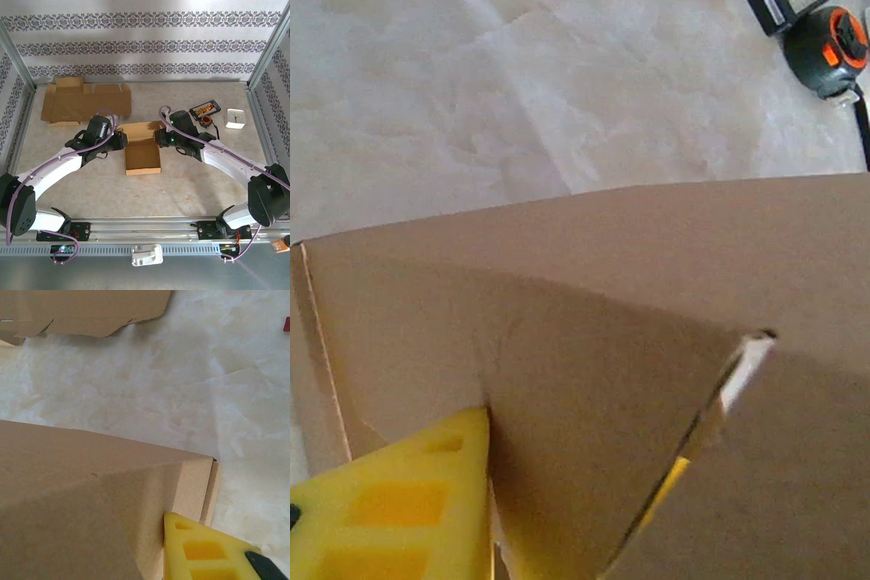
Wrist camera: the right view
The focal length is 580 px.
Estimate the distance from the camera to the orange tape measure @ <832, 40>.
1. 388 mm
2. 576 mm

1.

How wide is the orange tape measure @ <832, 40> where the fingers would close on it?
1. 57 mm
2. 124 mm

1.

